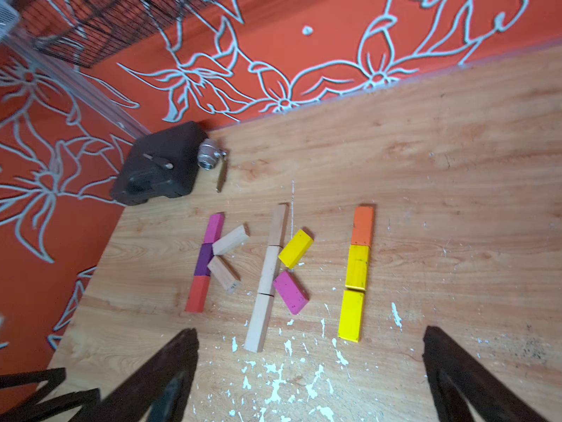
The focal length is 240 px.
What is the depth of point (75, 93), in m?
0.63
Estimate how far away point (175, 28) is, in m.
0.49
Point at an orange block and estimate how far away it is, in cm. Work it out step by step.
Position in the image: (364, 217)
Opposite edges: (361, 245), (364, 206)
Size in the image = sqrt((364 - 361)^2 + (245 - 206)^2) = 39 px
Physical size: about 6.0 cm
Distance = focal length * physical size / size in the image = 240 * 6.0 / 39 = 36.9 cm
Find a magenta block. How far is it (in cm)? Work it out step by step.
Position in the image: (286, 286)
Opposite edges: (279, 275), (301, 309)
Size in the image = sqrt((301 - 279)^2 + (309 - 275)^2) = 40 px
Physical size: about 6.2 cm
Distance = focal length * physical size / size in the image = 240 * 6.2 / 40 = 37.2 cm
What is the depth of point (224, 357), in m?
0.38
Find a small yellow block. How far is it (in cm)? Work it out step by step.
Position in the image: (300, 242)
Opposite edges: (284, 263), (307, 234)
Size in the image = sqrt((307 - 284)^2 + (263 - 234)^2) = 37 px
Physical size: about 6.0 cm
Distance = focal length * physical size / size in the image = 240 * 6.0 / 37 = 38.9 cm
